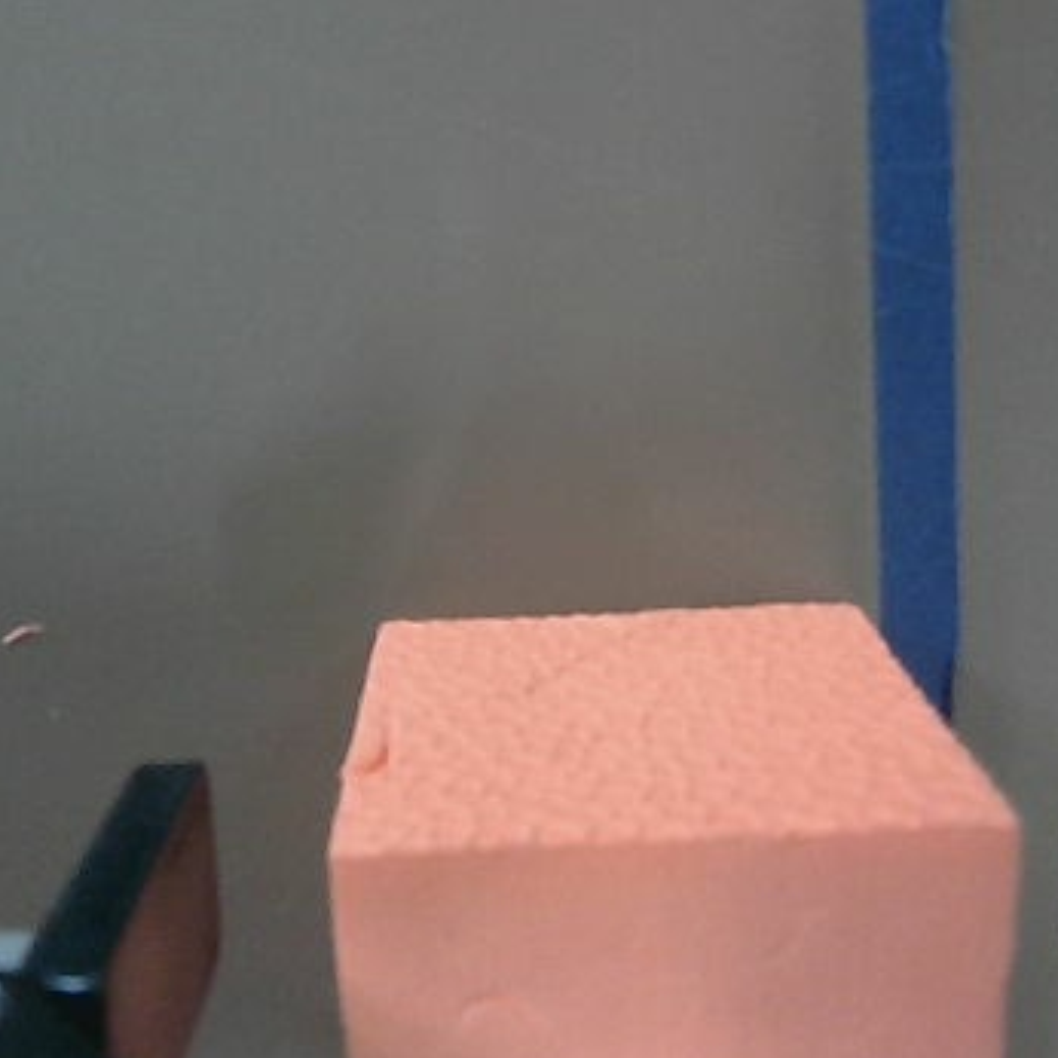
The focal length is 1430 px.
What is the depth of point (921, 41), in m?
0.17
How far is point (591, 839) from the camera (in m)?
0.12
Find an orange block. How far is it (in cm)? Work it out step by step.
Position in the image: (677, 873)
Endpoints: (334, 898), (1013, 898)
Span in the image = 1013 - 334 = 679 px
Physical span ≈ 5.9 cm
Distance from the camera = focal length · physical span / span in the image = 1430 · 5.9 / 679 = 12.4 cm
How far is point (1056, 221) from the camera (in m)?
0.17
